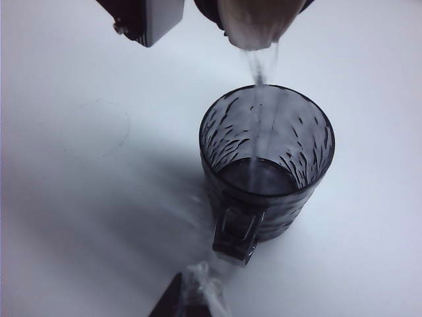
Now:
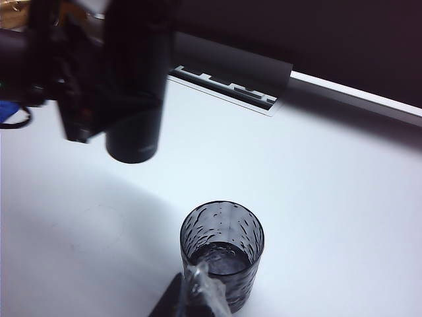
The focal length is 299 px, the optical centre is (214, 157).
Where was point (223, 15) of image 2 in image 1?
out of view
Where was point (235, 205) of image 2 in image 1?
[286, 92]
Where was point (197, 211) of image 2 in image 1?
[225, 101]
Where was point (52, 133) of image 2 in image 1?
[37, 11]
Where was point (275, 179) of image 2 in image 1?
[333, 68]
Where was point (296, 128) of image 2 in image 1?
out of view
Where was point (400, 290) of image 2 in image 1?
out of view
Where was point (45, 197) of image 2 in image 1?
[31, 91]
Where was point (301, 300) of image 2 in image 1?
[366, 226]
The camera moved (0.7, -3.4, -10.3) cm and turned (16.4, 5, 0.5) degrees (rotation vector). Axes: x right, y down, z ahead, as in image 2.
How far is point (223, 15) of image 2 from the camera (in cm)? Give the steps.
Same point in image 1: out of view, so can't triangulate
Depth: about 66.5 cm
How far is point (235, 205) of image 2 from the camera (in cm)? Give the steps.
Same point in image 1: (286, 92)
Lens distortion: small
Corrected for the turn = (286, 92) rotated by (-16.4, -5, -0.5) degrees = (257, 179)
Shift in y = 179 - 205 = -26 px
Pixels from centre = 179 - 157 = 22 px
Depth = (focal length * move down - pixels from centre * move ahead) / shift = (299 * (-3.4) - 22 * (-10.3)) / (-26) = (-1016.6 - (-226.6)) / (-26) = -790 / (-26) = 30.4 cm
